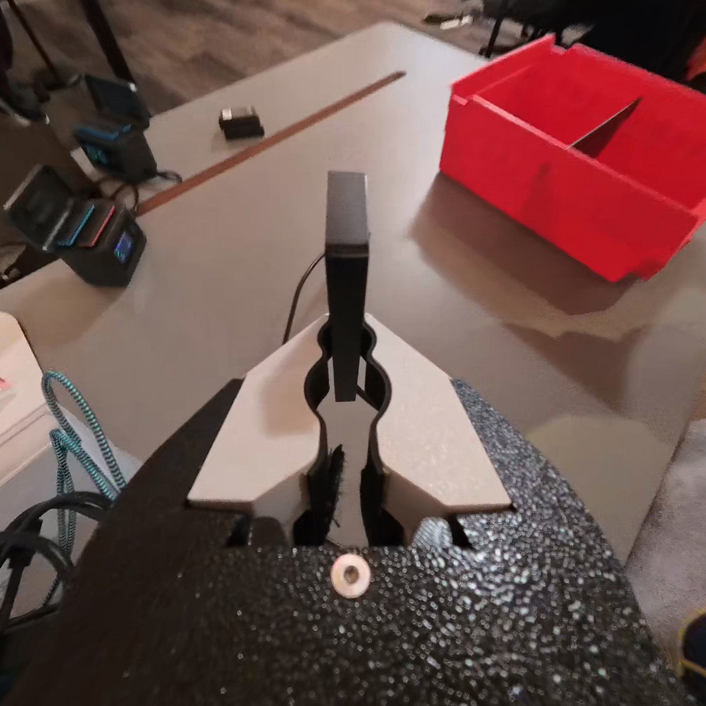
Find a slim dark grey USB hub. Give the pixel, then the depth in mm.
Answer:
[346, 255], 77 mm

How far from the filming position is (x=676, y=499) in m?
0.27

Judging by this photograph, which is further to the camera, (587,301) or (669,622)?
(587,301)

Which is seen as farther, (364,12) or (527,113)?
(364,12)

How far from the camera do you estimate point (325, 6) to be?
96.47 inches

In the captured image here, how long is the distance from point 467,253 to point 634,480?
269mm

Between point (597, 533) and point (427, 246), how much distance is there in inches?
14.56

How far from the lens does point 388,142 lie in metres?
0.48

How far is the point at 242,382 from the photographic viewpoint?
9.4 cm

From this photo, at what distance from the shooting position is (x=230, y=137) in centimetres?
46.4

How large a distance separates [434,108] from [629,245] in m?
0.38

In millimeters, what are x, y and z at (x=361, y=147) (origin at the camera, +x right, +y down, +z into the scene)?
(10, -304, 476)

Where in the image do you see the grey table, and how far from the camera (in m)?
(219, 297), 0.341 m

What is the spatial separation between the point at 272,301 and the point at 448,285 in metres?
0.20

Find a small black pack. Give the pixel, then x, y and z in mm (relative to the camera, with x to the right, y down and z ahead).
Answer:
(240, 122), at (-162, -327, 454)

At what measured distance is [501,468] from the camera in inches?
2.82

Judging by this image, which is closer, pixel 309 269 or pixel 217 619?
pixel 217 619

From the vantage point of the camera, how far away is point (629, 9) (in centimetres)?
134.1

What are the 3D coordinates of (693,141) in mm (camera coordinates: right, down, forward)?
(403, -253, 394)

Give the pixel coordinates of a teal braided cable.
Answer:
(67, 429)

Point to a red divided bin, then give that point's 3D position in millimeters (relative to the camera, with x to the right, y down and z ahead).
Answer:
(580,180), at (224, -172, 327)

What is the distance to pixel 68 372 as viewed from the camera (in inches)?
11.55
